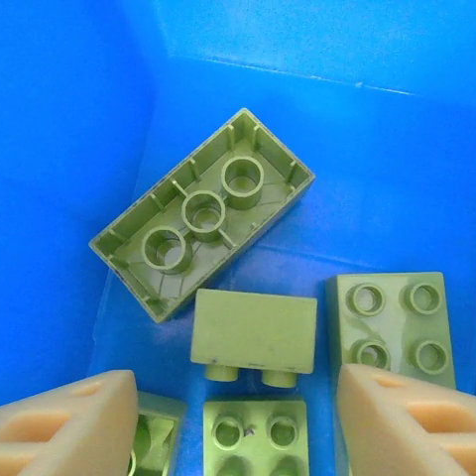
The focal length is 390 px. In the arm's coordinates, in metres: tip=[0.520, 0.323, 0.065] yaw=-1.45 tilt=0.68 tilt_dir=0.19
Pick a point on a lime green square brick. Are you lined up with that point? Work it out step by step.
Lime green square brick: at (252, 438)
Spot straight below the gripper: (238, 380)
Error right in the picture ≈ 0.003 m
Error up in the picture ≈ -0.018 m
Picture right, in the arm's axes = (cos(yaw), sin(yaw)) = (cos(-1.45), sin(-1.45)) = (0.121, -0.993)
Picture up, in the arm's axes = (-sin(yaw), cos(yaw)) = (0.993, 0.121)
Move = error right · picture right + error up · picture up = 0.003 · (0.121, -0.993) + (-0.018) · (0.993, 0.121) = (-0.018, -0.005) m
Target = tip + move = (0.520, 0.323) + (-0.018, -0.005) = (0.502, 0.318) m
Length of the move = √((-0.018)² + (-0.005)²) = 0.019 m
Lined up (within 0.02 m)? 0.019 < 0.02, so yes
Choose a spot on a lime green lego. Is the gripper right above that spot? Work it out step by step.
Lime green lego: at (234, 185)
Spot straight below the gripper: (238, 380)
Error right in the picture ≈ -0.002 m
Error up in the picture ≈ 0.061 m
Picture right, in the arm's axes = (cos(yaw), sin(yaw)) = (cos(-1.45), sin(-1.45)) = (0.121, -0.993)
Picture up, in the arm's axes = (-sin(yaw), cos(yaw)) = (0.993, 0.121)
Move = error right · picture right + error up · picture up = -0.002 · (0.121, -0.993) + 0.061 · (0.993, 0.121) = (0.060, 0.009) m
Target = tip + move = (0.520, 0.323) + (0.060, 0.009) = (0.580, 0.332) m
Length of the move = √(0.060² + 0.009²) = 0.061 m
Lined up (within 0.02 m)? 0.061 ≥ 0.02, so no
